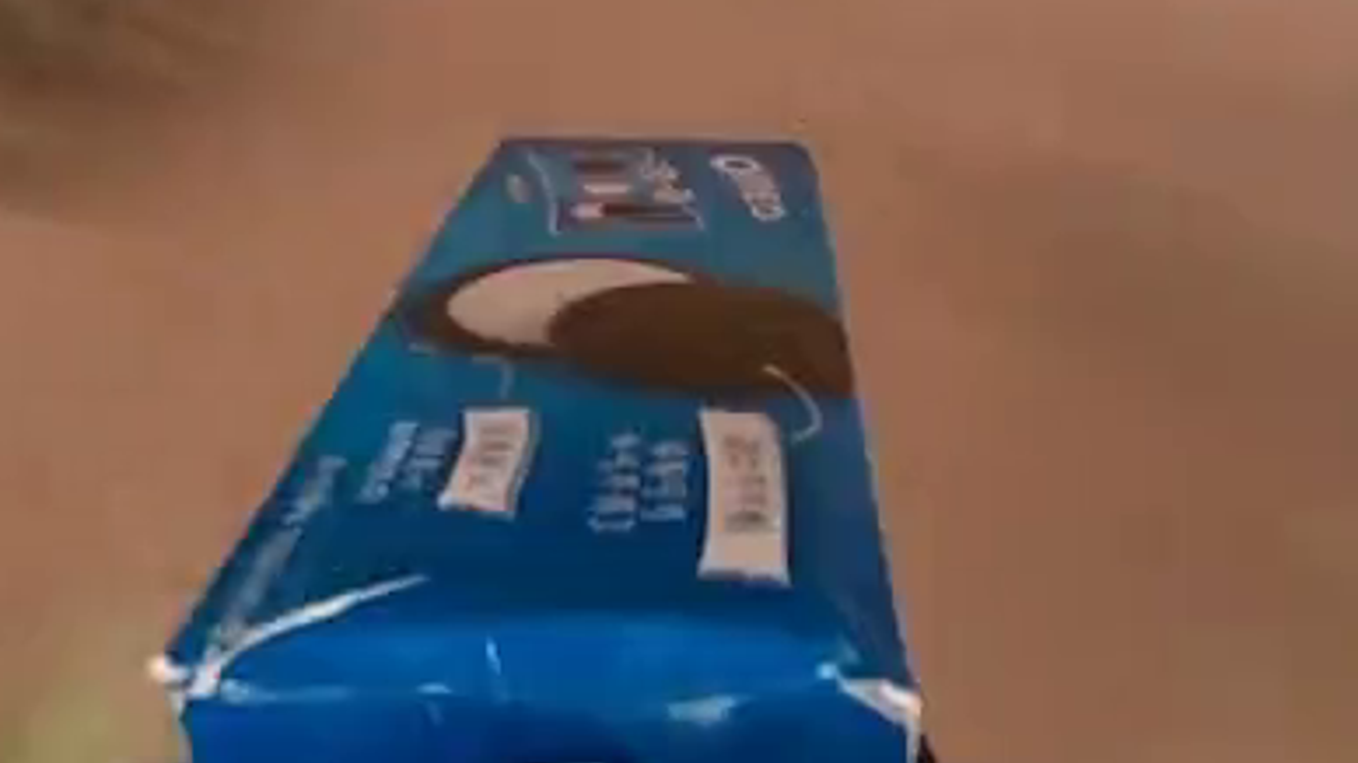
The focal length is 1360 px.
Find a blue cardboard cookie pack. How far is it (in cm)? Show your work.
Position in the image: (540, 677)
Endpoints: (201, 605), (890, 605)
Apparent span = 890 - 201 = 689 px
Actual span ~ 5.0 cm
Depth = focal length * actual span / apparent span = 1360 * 5.0 / 689 = 9.9 cm
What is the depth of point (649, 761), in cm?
9.7
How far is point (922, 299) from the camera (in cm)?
56.7
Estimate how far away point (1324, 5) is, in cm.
52.7
